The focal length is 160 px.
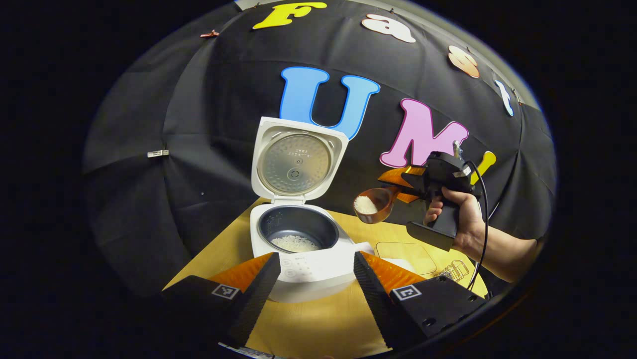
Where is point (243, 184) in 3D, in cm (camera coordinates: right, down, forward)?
(-36.2, 0.3, 71.0)

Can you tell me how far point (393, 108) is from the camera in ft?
1.486

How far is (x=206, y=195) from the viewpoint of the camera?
2.086 feet

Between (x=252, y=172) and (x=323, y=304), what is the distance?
421mm

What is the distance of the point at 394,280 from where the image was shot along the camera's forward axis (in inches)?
3.20

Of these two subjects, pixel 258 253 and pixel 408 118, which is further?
pixel 408 118

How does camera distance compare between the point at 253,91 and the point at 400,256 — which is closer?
the point at 253,91

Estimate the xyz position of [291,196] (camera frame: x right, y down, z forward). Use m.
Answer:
(-0.081, 0.044, 0.475)

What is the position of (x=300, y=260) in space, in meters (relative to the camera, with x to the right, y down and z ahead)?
(-0.028, 0.140, 0.228)

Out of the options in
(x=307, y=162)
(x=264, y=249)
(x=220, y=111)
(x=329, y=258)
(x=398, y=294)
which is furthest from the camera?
(x=220, y=111)

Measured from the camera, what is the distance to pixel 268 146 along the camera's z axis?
355 millimetres

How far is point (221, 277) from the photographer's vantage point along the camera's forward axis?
0.268 ft

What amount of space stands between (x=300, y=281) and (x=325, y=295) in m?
0.188

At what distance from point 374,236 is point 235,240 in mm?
563

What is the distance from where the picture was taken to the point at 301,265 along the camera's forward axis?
0.219 meters

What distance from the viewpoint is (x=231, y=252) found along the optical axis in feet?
1.237

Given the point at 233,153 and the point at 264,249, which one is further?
the point at 233,153

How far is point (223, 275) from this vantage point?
3.37 inches

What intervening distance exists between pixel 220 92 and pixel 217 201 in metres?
0.580

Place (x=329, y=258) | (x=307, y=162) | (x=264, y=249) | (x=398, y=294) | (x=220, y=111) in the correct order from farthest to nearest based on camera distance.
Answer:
(x=220, y=111)
(x=307, y=162)
(x=264, y=249)
(x=329, y=258)
(x=398, y=294)

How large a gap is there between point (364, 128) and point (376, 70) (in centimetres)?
26.1

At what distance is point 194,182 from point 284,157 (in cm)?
51.4

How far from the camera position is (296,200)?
0.487 metres
